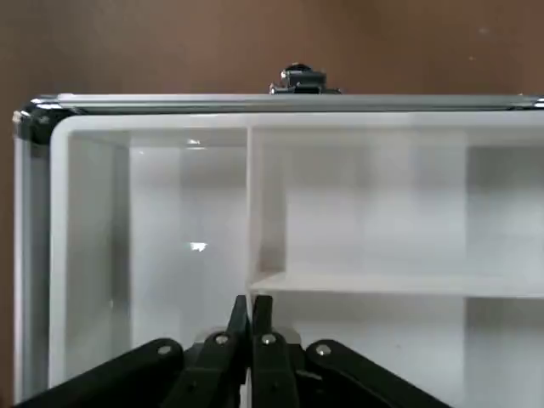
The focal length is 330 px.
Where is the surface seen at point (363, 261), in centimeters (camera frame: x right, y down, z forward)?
(4.5, 2.6, 16.5)

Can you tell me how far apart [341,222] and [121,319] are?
120 millimetres

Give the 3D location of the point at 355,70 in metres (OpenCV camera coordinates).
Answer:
(0.067, -0.113, 0.268)

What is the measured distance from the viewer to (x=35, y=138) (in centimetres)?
14.1

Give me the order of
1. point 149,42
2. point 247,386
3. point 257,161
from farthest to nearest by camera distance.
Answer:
point 149,42, point 257,161, point 247,386

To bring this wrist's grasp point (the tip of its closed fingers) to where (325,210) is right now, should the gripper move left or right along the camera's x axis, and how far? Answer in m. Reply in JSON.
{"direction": "right", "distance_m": 0.034}

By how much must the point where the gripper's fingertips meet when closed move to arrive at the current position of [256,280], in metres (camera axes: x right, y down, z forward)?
(0.000, -0.016, 0.003)

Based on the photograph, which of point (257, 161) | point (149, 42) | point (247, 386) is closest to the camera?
point (247, 386)

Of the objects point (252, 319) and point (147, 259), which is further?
point (147, 259)

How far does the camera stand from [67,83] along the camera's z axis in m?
0.26

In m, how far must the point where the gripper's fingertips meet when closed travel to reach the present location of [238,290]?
0.02

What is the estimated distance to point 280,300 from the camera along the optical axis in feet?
0.54

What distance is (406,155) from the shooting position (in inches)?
6.35

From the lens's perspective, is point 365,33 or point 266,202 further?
point 365,33

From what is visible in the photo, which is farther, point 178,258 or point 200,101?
point 178,258

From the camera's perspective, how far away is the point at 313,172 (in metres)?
0.16

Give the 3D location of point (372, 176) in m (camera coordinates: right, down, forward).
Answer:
(0.049, -0.016, 0.162)

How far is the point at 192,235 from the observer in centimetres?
16.4

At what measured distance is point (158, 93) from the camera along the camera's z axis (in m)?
0.26

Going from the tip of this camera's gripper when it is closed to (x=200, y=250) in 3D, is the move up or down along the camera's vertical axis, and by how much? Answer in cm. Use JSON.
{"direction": "up", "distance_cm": 3.0}

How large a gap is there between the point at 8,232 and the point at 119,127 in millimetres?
187

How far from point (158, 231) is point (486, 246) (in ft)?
0.54

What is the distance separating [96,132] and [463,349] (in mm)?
202

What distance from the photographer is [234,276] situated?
165 mm

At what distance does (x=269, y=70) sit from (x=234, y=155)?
0.14 m

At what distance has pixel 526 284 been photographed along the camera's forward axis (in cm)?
16.1

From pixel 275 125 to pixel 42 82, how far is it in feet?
0.75
